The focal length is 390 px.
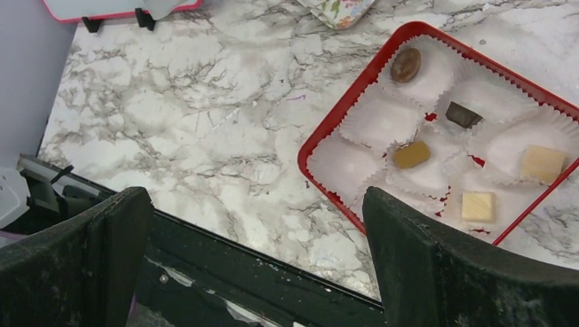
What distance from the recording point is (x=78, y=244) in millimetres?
92

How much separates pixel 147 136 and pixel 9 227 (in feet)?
0.71

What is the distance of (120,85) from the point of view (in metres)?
0.64

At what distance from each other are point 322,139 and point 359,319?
186 mm

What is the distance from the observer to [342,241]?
418mm

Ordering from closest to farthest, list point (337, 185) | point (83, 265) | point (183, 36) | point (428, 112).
point (83, 265) < point (428, 112) < point (337, 185) < point (183, 36)

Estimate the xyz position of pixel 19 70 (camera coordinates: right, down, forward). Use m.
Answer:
(-0.527, -0.182, 0.712)

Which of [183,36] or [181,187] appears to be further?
[183,36]

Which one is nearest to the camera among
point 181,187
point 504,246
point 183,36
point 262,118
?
point 504,246

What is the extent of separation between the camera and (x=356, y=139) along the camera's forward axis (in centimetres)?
41.0

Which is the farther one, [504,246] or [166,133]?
[166,133]

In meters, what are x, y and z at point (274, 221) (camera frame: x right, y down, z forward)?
(-0.018, 0.069, 0.460)

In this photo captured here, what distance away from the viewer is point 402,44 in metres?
0.39

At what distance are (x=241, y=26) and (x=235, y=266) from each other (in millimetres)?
324

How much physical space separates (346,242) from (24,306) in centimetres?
36.5

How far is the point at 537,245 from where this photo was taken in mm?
338

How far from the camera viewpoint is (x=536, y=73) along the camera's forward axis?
0.36m

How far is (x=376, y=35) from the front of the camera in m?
0.43

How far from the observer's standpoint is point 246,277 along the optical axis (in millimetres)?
467

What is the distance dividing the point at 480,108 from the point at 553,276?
1.111 ft

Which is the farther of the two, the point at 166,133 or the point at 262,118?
the point at 166,133

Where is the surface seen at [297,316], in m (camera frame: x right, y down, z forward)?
(0.008, 0.168, 0.429)

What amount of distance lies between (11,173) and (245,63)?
13.22 inches
